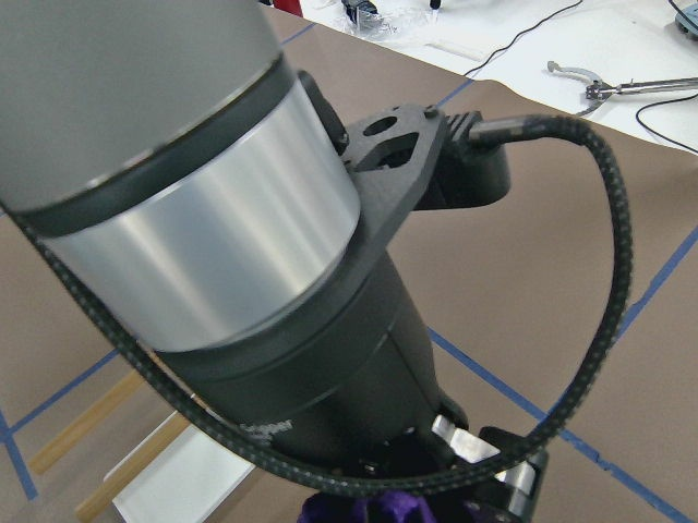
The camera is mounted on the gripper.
Using depth, how far is the spot at pixel (422, 177) from the spot at pixel (653, 172)? A rough figure will do.
60 cm.
please estimate depth for the spot at pixel (118, 171)
A rough figure will do.
10 cm.
Check whether the spot at pixel (50, 287) lies at a greater depth than the spot at pixel (109, 420). (Y/N)
Y.
Where along the depth axis is the spot at pixel (331, 434), counting from the camera? A rough figure will do.
15 cm.
The spot at pixel (348, 478) — depth? A rough figure will do.
16 cm.
What is the distance between the camera and the spot at pixel (422, 177)? A rough figure will do.
15 cm.
